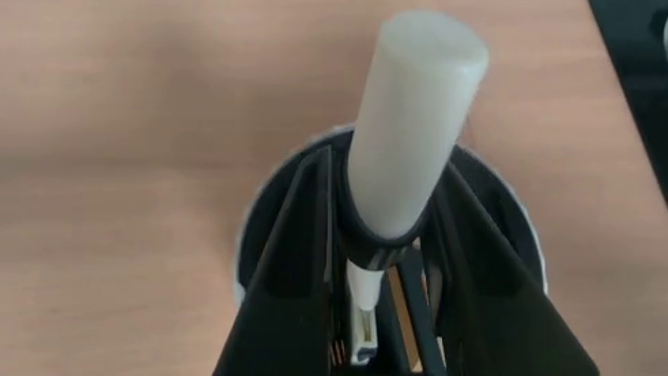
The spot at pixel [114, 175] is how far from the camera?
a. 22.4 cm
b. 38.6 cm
b
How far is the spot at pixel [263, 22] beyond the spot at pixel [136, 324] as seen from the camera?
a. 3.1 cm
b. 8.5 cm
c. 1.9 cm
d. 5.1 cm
b
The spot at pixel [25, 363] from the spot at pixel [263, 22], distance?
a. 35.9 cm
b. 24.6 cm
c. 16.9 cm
a
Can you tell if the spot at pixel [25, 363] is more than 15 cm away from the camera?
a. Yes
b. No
a
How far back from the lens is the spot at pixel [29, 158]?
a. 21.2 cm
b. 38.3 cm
b
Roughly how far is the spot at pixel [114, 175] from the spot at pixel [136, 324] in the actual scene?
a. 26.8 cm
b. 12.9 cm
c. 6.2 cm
b
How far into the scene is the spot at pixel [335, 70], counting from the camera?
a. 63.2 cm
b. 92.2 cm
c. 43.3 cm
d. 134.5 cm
c
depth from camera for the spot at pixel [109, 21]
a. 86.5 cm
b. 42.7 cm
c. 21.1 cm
b
